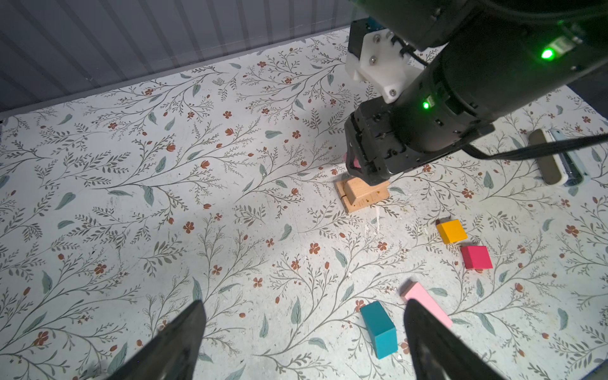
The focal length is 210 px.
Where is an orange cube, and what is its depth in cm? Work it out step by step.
Pixel: (451, 230)
Opposite edges: (440, 235), (463, 228)
Size in pixels = √((463 - 440)² + (235 - 228)²) = 24 px
Actual size ≈ 3.6 cm
Distance from the camera = focal length · actual size / size in pixels = 210 · 3.6 / 24 = 31.5 cm
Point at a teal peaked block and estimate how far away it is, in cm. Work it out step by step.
Pixel: (378, 326)
Opposite edges: (368, 333), (394, 324)
Size in pixels = √((394 - 368)² + (333 - 324)²) = 28 px
Actual size ≈ 3.3 cm
Distance from the camera = focal length · actual size / size in pixels = 210 · 3.3 / 28 = 24.8 cm
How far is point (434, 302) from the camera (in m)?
0.288
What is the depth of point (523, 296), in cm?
30.5
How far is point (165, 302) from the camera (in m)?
0.293
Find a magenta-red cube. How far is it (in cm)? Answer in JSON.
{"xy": [476, 256], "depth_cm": 31.2}
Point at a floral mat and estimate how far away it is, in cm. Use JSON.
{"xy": [164, 197], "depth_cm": 35.2}
